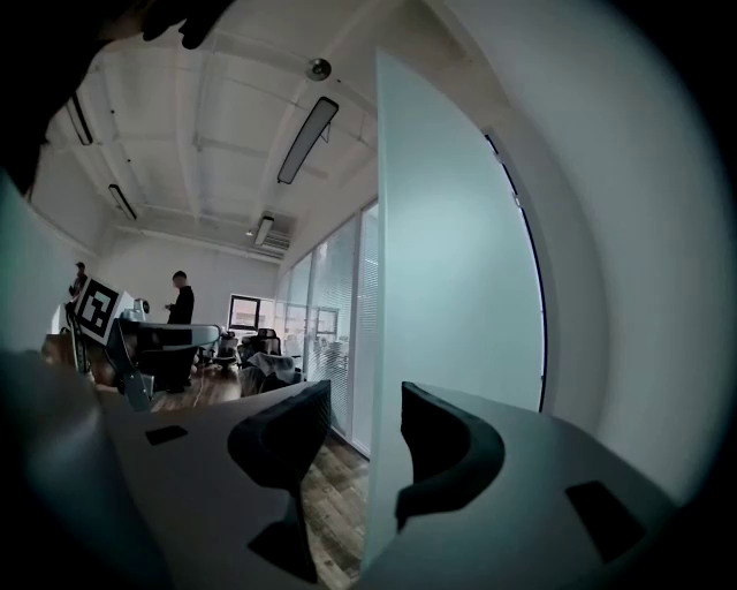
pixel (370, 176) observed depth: 5.5 ft
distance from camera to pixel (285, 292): 12.5 ft
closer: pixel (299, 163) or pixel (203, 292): pixel (299, 163)
